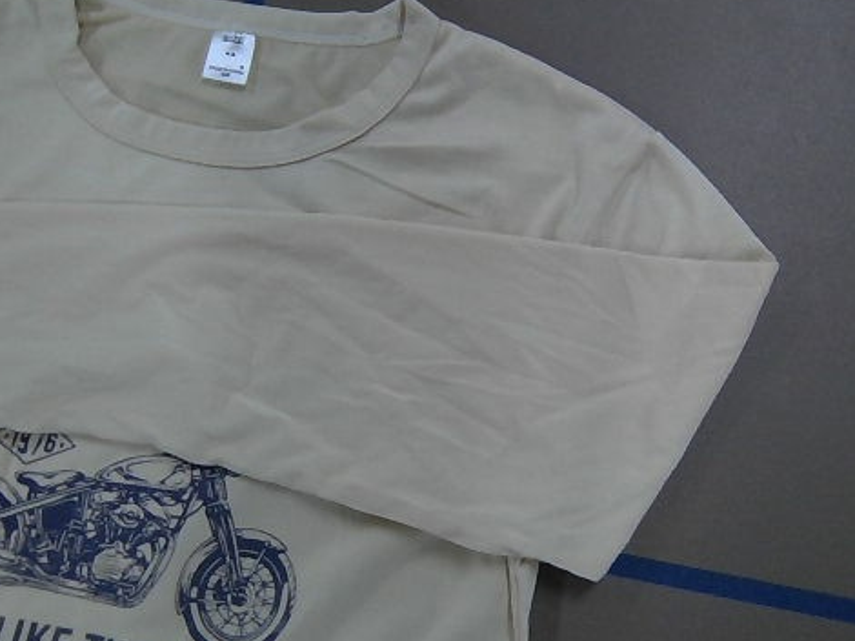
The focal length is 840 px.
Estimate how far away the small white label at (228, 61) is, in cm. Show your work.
True span: about 2.6 cm
Edge pixels: (224, 82), (234, 31)
Span in the image = sqrt((234 - 224)^2 + (82 - 31)^2) = 52 px
Distance from the camera = focal length * true span / span in the image = 840 * 2.6 / 52 = 42.0 cm
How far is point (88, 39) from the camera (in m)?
0.403
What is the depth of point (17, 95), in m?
0.400
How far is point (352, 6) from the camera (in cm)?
40.1
